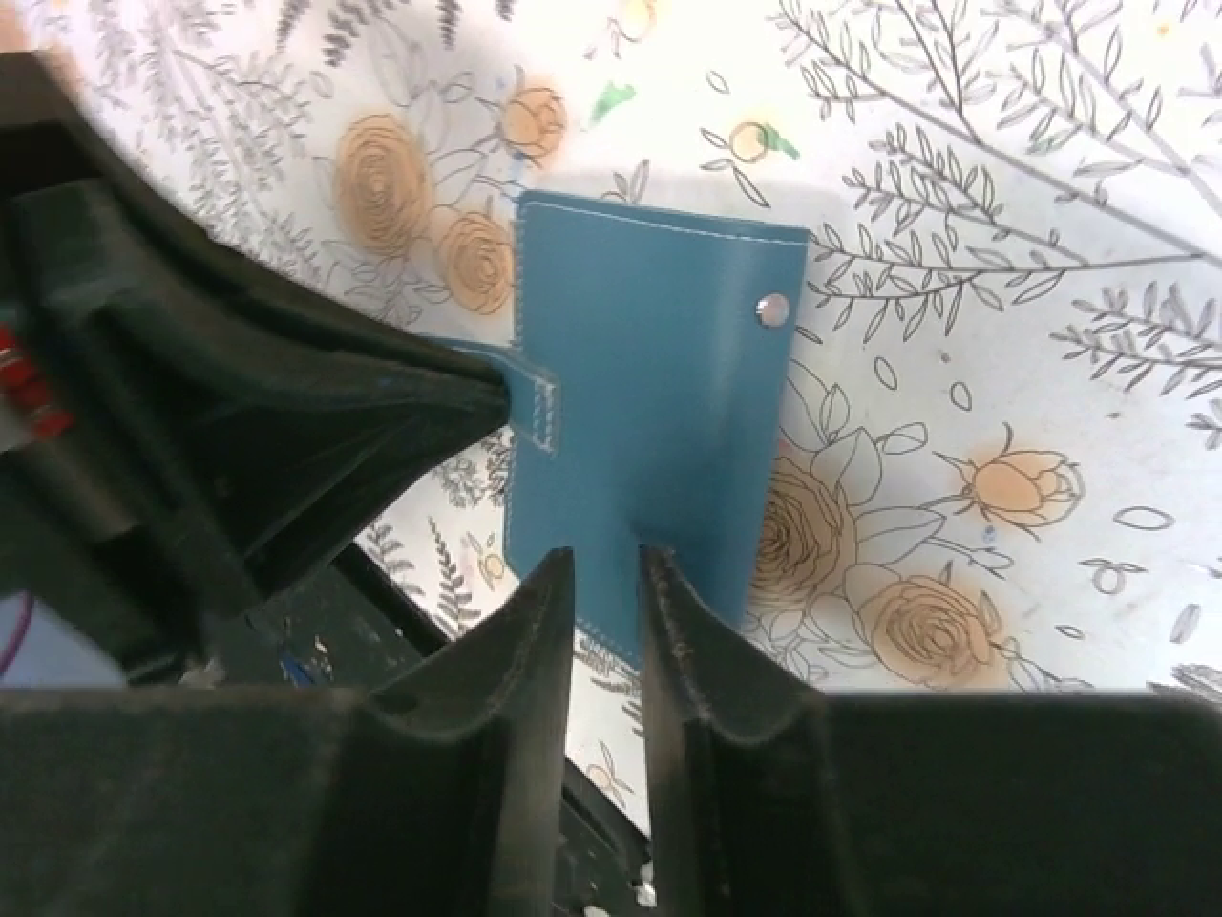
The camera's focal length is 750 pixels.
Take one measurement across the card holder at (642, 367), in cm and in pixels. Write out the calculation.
Real size ~ 10.2 cm
Opposite edges: (582, 628), (651, 209)
Size in the image = sqrt((651 - 582)**2 + (628 - 209)**2) = 425 px
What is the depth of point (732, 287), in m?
0.144
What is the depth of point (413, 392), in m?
0.168
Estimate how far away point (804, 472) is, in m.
0.173
